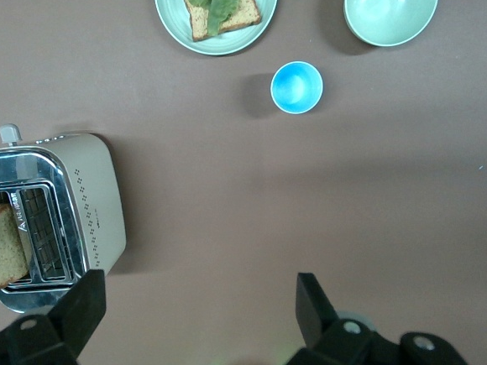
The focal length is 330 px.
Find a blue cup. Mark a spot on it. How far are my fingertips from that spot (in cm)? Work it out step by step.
Where the fingertips would meet: pixel (201, 290), depth ~ 16.4 cm
Blue cup: pixel (296, 83), depth ~ 54.2 cm
Forward = object depth - fingertip depth = 54.2 - 16.4 = 37.8 cm
Right of the fingertips ~ 13.5 cm
Down from the fingertips ~ -20.2 cm
Distance = sqrt(forward**2 + right**2 + down**2) = sqrt(37.8**2 + 13.5**2 + (-20.2)**2) = 44.9 cm
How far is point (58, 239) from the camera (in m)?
0.459
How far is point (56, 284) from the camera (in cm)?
47.4
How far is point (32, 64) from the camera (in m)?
0.577
